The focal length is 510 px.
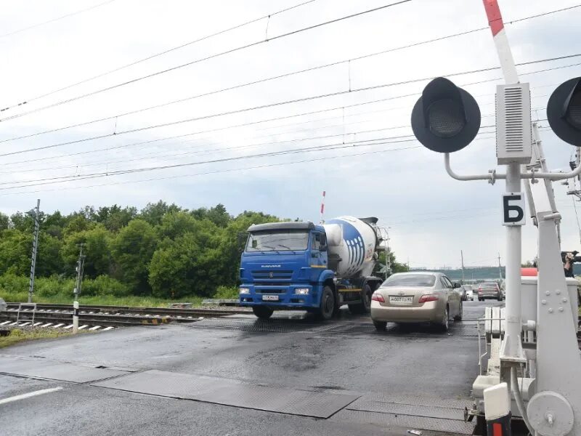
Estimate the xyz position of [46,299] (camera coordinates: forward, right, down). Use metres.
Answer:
(41.78, -20.06, 6.71)

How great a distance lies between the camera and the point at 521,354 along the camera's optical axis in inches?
137

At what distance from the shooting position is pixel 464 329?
1264cm

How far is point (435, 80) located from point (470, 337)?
865 centimetres

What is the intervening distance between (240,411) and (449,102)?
13.0 ft

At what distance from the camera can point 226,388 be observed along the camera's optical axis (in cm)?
683

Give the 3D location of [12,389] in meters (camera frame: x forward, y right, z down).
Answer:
(6.94, -3.79, 2.33)

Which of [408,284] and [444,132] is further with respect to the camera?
[408,284]

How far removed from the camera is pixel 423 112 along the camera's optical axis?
13.0 ft

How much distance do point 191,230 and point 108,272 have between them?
15.5 metres

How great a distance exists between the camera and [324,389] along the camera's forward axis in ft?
22.2

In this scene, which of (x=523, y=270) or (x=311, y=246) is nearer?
(x=523, y=270)

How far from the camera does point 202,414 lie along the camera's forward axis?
5.59 m

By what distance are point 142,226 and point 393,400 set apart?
55.3 metres

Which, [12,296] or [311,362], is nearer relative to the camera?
[311,362]

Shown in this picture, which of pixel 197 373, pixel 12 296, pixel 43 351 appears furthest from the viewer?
pixel 12 296

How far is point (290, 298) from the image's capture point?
1424 centimetres

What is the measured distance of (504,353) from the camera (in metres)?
3.51

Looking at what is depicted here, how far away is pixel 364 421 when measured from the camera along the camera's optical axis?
533cm

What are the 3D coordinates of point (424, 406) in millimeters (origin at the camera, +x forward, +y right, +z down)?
(5824, 1533, 2157)

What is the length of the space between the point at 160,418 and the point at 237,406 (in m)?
0.90

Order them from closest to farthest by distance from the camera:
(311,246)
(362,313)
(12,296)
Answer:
(311,246) → (362,313) → (12,296)

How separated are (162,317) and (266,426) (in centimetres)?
1179
